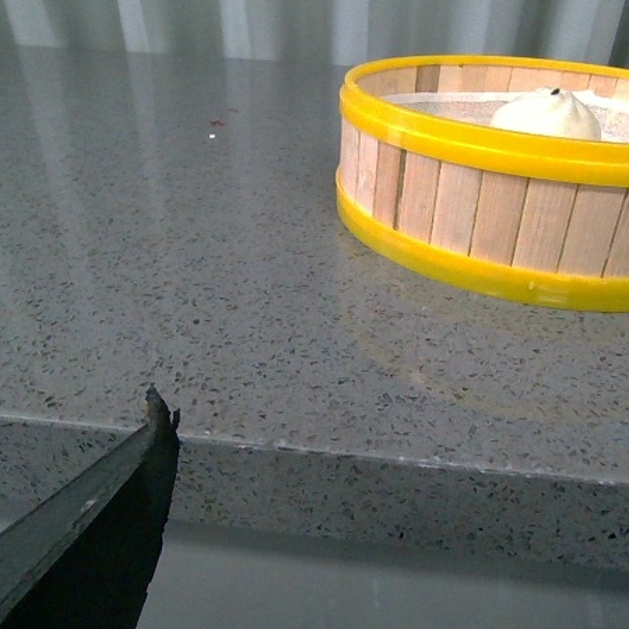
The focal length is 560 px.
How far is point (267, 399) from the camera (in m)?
0.175
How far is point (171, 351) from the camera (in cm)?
19.3
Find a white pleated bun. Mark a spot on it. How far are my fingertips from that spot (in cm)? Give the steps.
Where the fingertips would meet: at (403, 436), depth: about 10.2 cm
White pleated bun: at (547, 112), depth: about 27.1 cm
Ahead = object depth - fingertip depth = 27.1 - 10.2 = 16.9 cm
Right of the fingertips: about 8.5 cm
Down from the fingertips: about -12.2 cm
Total distance = sqrt(ahead^2 + right^2 + down^2) = sqrt(16.9^2 + 8.5^2 + (-12.2)^2) = 22.5 cm
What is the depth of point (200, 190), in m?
0.327
